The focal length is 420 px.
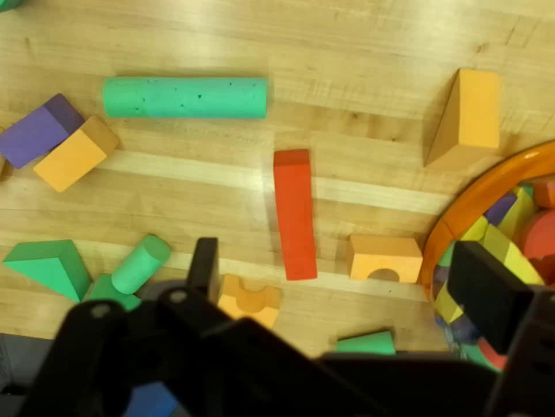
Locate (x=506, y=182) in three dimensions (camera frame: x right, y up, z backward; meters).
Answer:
(0.227, 0.026, -0.434)

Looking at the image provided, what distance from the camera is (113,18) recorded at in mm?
385

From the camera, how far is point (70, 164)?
16.57 inches

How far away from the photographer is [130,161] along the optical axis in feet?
1.508

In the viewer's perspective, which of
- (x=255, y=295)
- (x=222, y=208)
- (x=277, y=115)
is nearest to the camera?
(x=277, y=115)

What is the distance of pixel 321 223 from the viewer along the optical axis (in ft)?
1.621

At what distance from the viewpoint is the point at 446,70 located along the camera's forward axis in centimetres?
40.0

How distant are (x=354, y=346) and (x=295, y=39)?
0.414 meters

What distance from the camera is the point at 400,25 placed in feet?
1.251

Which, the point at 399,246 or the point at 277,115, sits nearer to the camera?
the point at 277,115

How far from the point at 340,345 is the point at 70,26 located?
1.675 feet

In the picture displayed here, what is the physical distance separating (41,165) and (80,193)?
69 millimetres

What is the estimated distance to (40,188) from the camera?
0.481 metres

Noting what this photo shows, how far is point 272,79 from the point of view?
0.409 m

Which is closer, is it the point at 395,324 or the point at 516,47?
the point at 516,47

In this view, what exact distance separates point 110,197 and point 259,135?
0.191 meters

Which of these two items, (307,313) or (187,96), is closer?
(187,96)

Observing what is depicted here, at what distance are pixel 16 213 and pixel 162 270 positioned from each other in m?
0.187

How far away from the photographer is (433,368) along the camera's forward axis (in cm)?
9.4

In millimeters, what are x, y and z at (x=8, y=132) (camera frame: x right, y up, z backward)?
(-262, 74, -403)

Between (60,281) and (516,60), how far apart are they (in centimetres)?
53.9

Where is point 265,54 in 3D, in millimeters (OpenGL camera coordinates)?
(-11, 144, -397)

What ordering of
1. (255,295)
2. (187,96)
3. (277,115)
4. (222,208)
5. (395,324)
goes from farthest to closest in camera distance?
(395,324) > (255,295) > (222,208) > (277,115) > (187,96)
